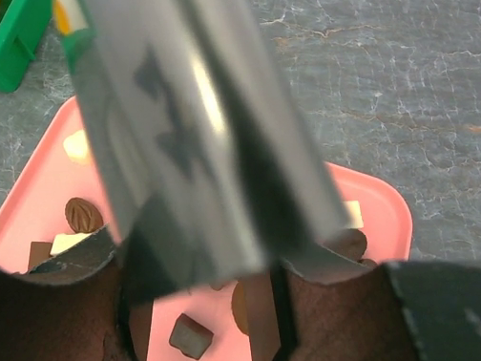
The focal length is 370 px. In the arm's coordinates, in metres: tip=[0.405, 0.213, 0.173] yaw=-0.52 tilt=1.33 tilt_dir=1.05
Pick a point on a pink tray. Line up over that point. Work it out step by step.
Pink tray: pixel (30, 217)
Going straight down, the gripper lands at: (204, 261)
Gap right in the picture ≈ -0.141 m
Gap up in the picture ≈ 0.035 m
Picture right, in the arm's axes = (cos(yaw), sin(yaw)) = (cos(-0.52), sin(-0.52)) = (0.868, -0.497)
Picture up, in the arm's axes = (-sin(yaw), cos(yaw)) = (0.497, 0.868)
Move = gap right * picture right + gap up * picture up = -0.141 * (0.868, -0.497) + 0.035 * (0.497, 0.868) = (-0.105, 0.100) m
Target = tip + move = (0.405, 0.213) + (-0.105, 0.100) = (0.300, 0.313) m
Length of the move = sqrt((-0.105)^2 + 0.100^2) = 0.145 m
Lined up before moving (within 0.02 m)? 0.145 >= 0.02, so no
